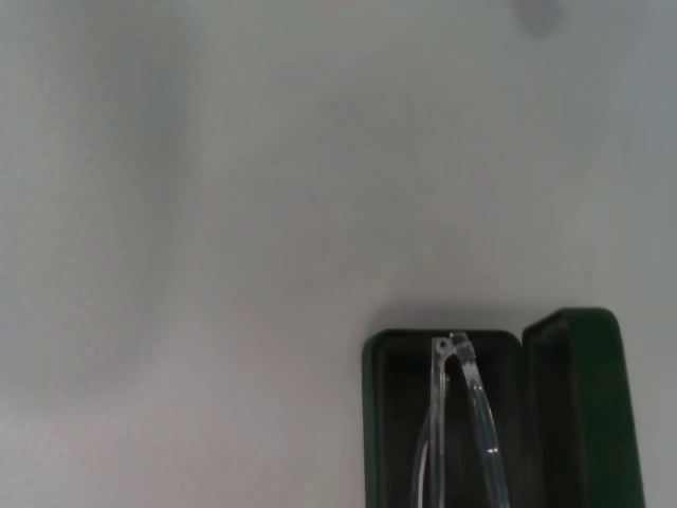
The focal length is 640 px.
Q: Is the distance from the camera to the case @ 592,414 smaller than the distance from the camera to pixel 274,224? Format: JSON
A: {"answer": true}
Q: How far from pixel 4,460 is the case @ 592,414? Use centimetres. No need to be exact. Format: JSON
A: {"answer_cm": 20}
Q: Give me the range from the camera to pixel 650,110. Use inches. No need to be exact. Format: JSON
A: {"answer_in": 13}
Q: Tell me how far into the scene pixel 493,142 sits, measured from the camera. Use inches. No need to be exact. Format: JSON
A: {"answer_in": 12}
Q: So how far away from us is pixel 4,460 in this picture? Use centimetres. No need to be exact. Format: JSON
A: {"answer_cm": 22}
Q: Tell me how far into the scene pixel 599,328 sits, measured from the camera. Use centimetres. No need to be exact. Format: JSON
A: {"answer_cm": 20}
